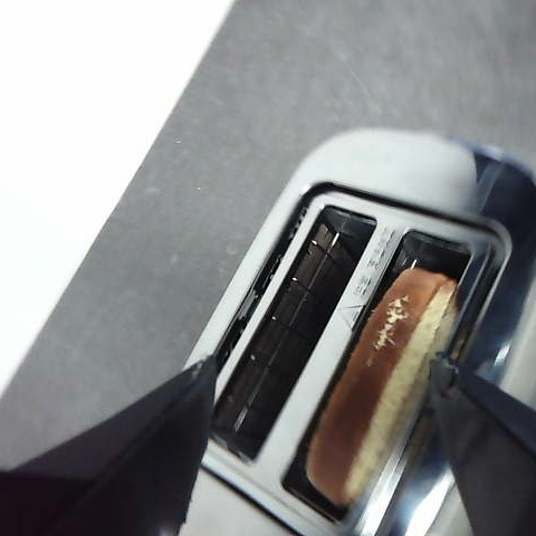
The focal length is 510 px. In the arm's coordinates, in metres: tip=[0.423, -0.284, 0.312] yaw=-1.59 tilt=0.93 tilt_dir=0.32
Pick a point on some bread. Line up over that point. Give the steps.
Bread: pixel (381, 384)
Going straight down, the gripper lands at: (429, 440)
Gap right in the picture ≈ -0.007 m
Gap up in the picture ≈ 0.015 m
Picture right, in the arm's axes = (cos(yaw), sin(yaw)) = (cos(-1.59), sin(-1.59)) = (-0.019, -1.000)
Picture up, in the arm's axes = (-sin(yaw), cos(yaw)) = (1.000, -0.019)
Move = gap right × picture right + gap up × picture up = -0.007 × (-0.019, -1.000) + 0.015 × (1.000, -0.019) = (0.015, 0.007) m
Goal = tip + move = (0.423, -0.284) + (0.015, 0.007) = (0.438, -0.277) m
Distance to move = √(0.015² + 0.007²) = 0.017 m
Lined up before the move (within 0.02 m)? 0.017 < 0.02, so yes
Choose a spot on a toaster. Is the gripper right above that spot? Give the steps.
Toaster: pixel (381, 201)
Going straight down, the gripper lands at: (429, 440)
Gap right in the picture ≈ -0.010 m
Gap up in the picture ≈ 0.124 m
Picture right, in the arm's axes = (cos(yaw), sin(yaw)) = (cos(-1.59), sin(-1.59)) = (-0.019, -1.000)
Picture up, in the arm's axes = (-sin(yaw), cos(yaw)) = (1.000, -0.019)
Move = gap right × picture right + gap up × picture up = -0.010 × (-0.019, -1.000) + 0.124 × (1.000, -0.019) = (0.124, 0.008) m
Goal = tip + move = (0.423, -0.284) + (0.124, 0.008) = (0.547, -0.276) m
Distance to move = √(0.124² + 0.008²) = 0.124 m
Lined up (within 0.02 m)? 0.124 ≥ 0.02, so no
